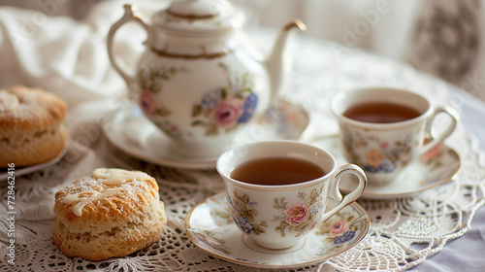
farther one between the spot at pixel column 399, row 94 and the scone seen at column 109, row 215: The spot at pixel column 399, row 94.
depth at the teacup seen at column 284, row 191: 0.60 m.
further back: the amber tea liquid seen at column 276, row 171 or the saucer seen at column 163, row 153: The saucer.
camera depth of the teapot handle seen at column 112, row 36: 0.79 m.
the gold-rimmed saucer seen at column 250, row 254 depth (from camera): 0.62 m.
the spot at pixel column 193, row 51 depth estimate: 0.75 m.
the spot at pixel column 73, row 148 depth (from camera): 0.78 m.
